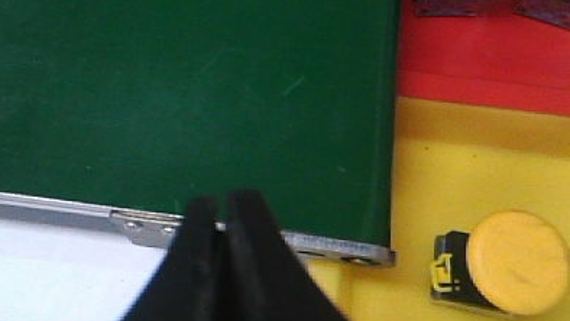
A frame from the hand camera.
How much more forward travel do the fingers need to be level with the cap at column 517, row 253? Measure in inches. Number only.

5.0

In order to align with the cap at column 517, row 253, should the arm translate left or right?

right

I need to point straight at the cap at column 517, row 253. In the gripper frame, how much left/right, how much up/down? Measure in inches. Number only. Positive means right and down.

4.2, 3.6

